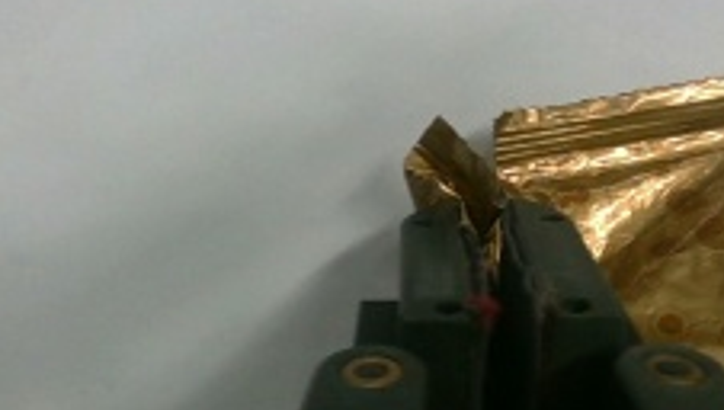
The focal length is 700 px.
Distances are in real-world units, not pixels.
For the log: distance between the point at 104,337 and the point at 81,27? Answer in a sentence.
From the point at 104,337 to the point at 81,27 it is 5.9 cm.
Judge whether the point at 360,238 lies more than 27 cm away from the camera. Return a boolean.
False
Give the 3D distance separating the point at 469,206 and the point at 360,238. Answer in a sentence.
Taking depth into account, the point at 469,206 and the point at 360,238 are 2.5 cm apart.
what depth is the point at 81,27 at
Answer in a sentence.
The camera sees the point at 81,27 at a depth of 13.2 cm.
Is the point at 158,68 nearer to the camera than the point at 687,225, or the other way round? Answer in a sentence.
Of the two, the point at 687,225 and the point at 158,68, the one nearest the camera is the point at 687,225.
